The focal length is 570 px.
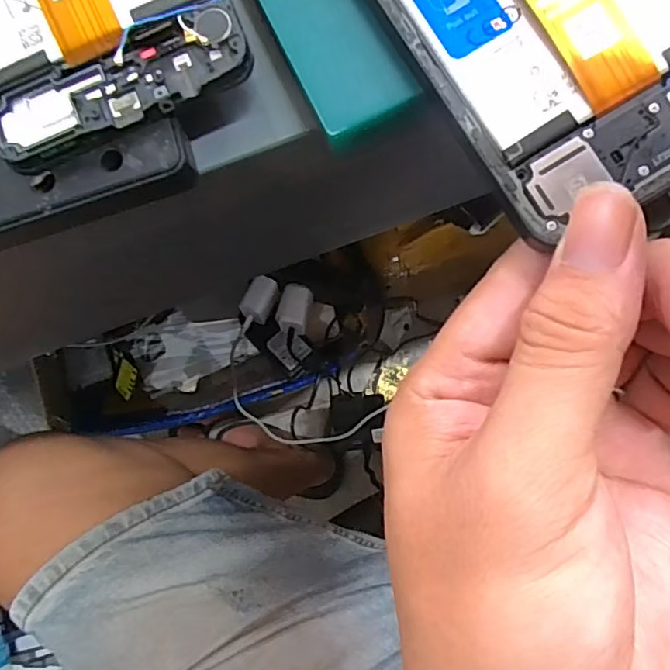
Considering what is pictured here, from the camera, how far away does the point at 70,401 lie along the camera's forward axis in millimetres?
691

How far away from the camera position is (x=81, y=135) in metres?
0.15

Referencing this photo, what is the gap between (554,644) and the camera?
0.372 feet

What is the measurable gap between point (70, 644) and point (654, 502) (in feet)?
1.18

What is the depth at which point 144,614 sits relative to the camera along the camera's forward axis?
0.36 m

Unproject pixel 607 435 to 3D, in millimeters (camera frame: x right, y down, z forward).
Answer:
(75, 28, 157)

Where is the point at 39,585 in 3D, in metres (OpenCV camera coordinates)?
(-0.185, 0.157, 0.360)

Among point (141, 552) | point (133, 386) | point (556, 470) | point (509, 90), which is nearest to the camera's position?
point (556, 470)

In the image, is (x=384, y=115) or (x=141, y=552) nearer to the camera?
(x=384, y=115)

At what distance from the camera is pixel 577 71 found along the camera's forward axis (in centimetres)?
13.8

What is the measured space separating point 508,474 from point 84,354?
670 millimetres

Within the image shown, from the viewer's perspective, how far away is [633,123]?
0.14 meters

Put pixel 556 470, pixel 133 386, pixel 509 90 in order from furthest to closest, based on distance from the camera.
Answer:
1. pixel 133 386
2. pixel 509 90
3. pixel 556 470

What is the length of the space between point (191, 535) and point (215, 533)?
17 millimetres

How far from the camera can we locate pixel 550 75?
14.0cm

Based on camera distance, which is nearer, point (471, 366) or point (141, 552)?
point (471, 366)

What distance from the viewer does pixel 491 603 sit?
0.387 feet

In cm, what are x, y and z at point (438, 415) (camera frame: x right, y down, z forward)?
(2.7, 2.1, 14.9)

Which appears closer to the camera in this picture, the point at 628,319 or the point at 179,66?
the point at 628,319

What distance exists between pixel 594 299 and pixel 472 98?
5.9 cm

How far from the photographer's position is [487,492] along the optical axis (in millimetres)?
120

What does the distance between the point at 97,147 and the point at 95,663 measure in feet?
1.10

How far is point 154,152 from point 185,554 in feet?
0.98
